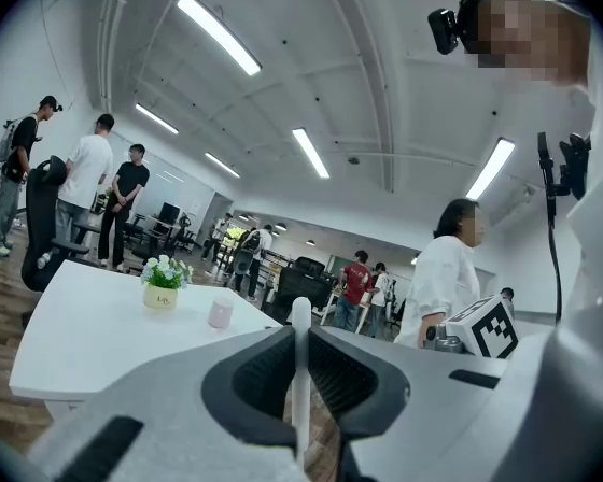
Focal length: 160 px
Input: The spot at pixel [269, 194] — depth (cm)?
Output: 535.6 cm, roughly.
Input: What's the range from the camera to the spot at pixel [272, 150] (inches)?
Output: I'd say 173.3 in.
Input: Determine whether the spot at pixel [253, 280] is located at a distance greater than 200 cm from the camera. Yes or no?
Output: Yes
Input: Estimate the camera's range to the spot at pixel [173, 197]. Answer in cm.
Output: 425.7 cm from the camera.
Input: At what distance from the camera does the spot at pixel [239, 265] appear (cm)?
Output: I'd estimate 266.6 cm.
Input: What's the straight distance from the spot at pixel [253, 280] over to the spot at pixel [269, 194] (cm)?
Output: About 336.7 cm, straight-line.
